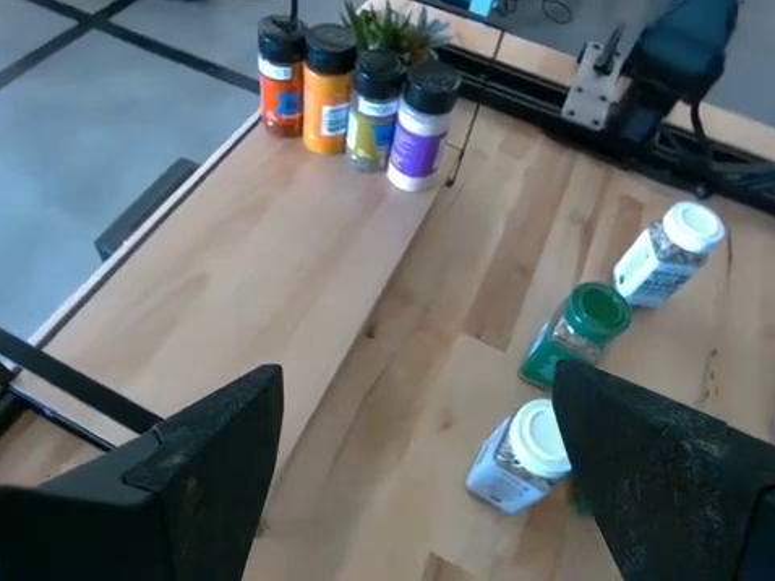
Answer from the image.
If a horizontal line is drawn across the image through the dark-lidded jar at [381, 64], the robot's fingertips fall below it.
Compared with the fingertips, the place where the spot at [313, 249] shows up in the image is higher.
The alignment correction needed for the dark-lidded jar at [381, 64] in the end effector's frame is 0.1 inches right and 3.4 inches up.
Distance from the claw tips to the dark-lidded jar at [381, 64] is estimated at 15.2 inches.
